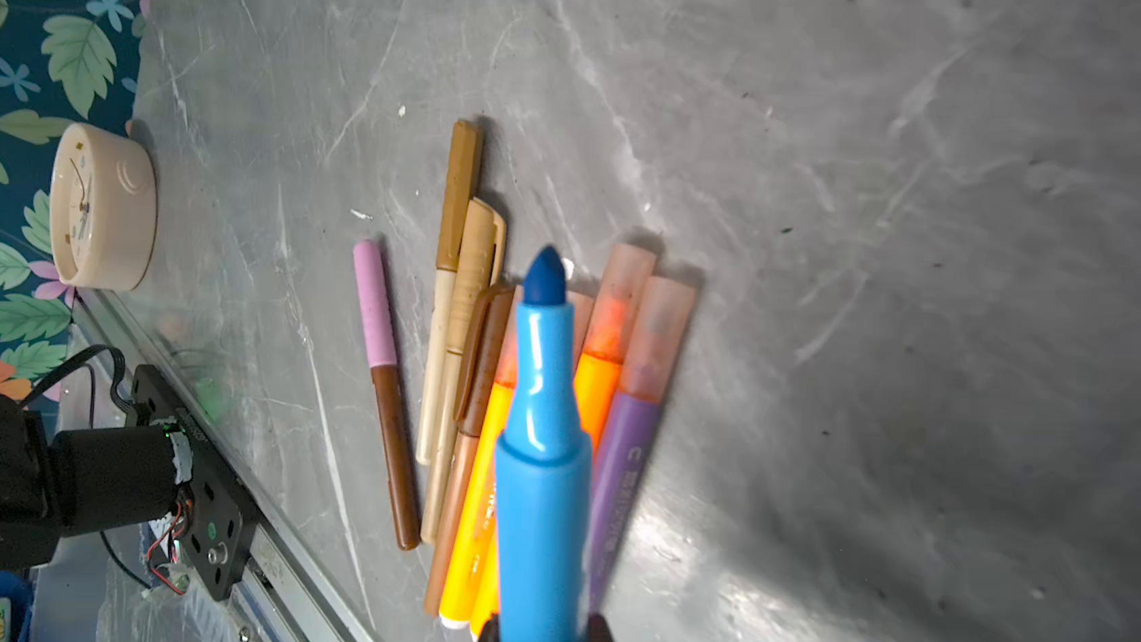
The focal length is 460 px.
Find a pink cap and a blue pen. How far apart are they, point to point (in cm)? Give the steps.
Pink cap: at (371, 289), depth ≈ 21.7 cm
Blue pen: at (543, 448), depth ≈ 6.1 cm
Gap in the image plane ≈ 9.4 cm
Depth gap = 21.7 - 6.1 = 15.6 cm
Total distance = sqrt(gap in the image plane^2 + depth gap^2) = sqrt(9.4^2 + 15.6^2) = 18.2 cm
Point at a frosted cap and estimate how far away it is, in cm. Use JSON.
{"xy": [667, 298], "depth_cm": 14.1}
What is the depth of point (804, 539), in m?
0.131
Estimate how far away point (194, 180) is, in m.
0.343
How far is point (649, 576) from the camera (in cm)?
15.5
